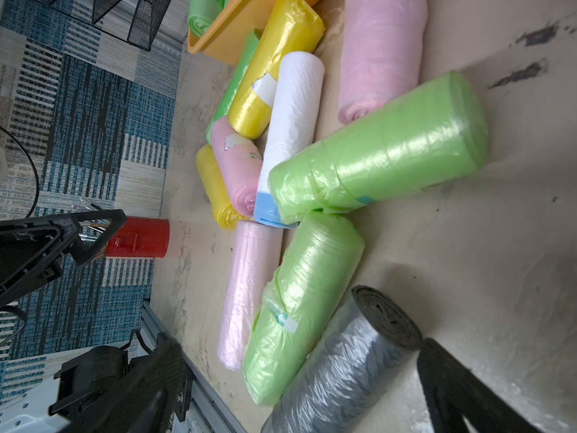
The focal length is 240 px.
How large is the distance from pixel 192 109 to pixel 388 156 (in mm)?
556

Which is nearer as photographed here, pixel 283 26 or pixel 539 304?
pixel 539 304

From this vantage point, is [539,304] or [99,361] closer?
[539,304]

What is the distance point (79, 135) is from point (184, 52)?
343 mm

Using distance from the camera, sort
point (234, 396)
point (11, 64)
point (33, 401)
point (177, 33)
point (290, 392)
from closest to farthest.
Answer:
point (290, 392), point (234, 396), point (33, 401), point (11, 64), point (177, 33)

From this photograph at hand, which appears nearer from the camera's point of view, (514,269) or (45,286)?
(514,269)

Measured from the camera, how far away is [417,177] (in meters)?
0.125

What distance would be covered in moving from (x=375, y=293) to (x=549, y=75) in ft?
0.467

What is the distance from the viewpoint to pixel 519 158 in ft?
0.396

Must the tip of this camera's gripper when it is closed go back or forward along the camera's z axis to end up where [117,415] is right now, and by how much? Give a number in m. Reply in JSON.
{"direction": "back", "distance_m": 0.030}

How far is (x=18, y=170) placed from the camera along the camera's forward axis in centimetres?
57.5

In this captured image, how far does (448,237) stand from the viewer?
14.3 cm

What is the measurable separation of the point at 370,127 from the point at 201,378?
0.410 meters

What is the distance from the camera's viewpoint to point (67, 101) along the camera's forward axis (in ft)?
2.054

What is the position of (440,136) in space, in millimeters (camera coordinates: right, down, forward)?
(71, -35, 110)

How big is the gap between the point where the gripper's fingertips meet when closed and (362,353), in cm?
5.8

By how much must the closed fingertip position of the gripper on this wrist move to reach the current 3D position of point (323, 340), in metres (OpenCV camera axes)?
(0.019, 0.026, 0.065)

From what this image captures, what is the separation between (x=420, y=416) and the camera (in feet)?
0.469

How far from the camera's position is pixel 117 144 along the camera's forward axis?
27.19 inches

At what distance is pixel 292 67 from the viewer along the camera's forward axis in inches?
8.54

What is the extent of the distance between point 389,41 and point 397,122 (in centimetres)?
5.2

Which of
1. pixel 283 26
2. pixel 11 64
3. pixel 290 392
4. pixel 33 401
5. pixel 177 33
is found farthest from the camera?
pixel 177 33

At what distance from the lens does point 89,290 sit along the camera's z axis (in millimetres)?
658

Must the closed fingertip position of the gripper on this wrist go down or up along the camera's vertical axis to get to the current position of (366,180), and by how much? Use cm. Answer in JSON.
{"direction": "up", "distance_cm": 7.0}

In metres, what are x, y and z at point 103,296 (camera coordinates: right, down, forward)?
(-0.496, 0.199, 0.676)

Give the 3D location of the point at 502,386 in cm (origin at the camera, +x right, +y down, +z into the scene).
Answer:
(10.7, 7.9, 11.6)

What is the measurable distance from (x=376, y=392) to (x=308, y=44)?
0.883 ft
